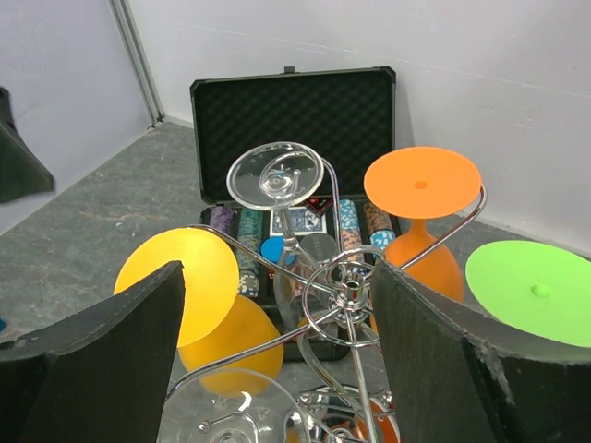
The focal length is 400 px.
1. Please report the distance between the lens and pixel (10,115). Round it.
approx. 32 cm
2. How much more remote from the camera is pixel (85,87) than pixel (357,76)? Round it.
approx. 24 cm
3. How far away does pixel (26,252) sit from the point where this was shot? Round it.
approx. 71 cm
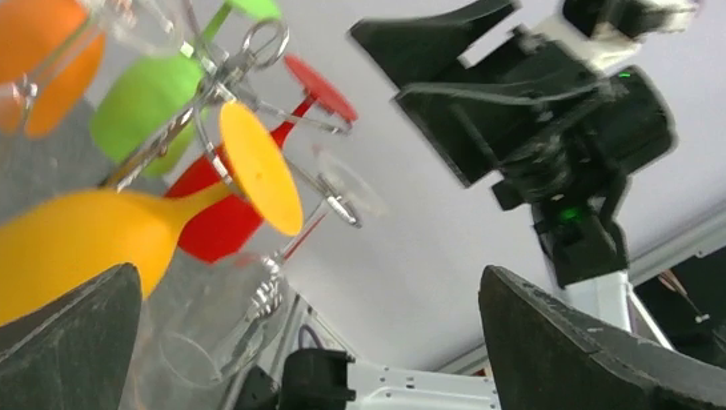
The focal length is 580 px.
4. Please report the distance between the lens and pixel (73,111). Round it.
approx. 73 cm
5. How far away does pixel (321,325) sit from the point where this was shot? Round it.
approx. 93 cm
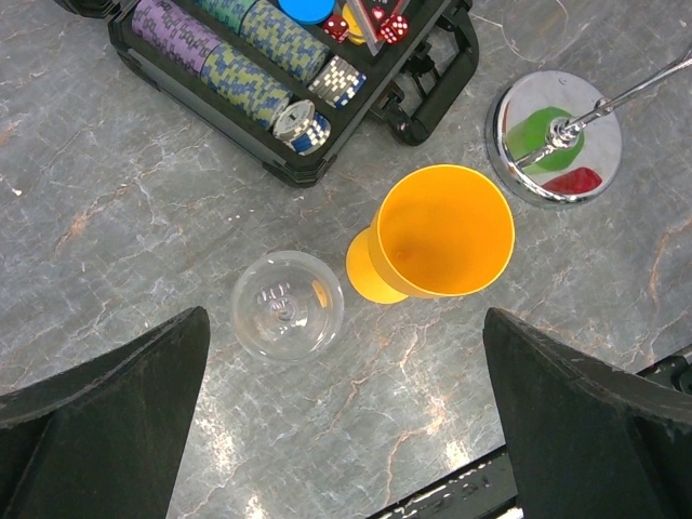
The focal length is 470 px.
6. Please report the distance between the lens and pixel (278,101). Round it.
approx. 38 cm
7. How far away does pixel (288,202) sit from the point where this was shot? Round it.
approx. 43 cm
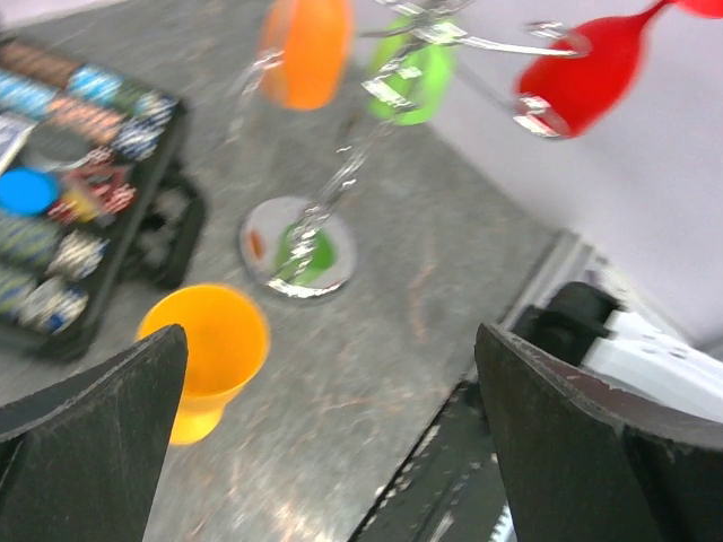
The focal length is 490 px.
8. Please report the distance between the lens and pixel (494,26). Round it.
approx. 72 cm
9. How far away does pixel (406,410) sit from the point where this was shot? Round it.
approx. 54 cm
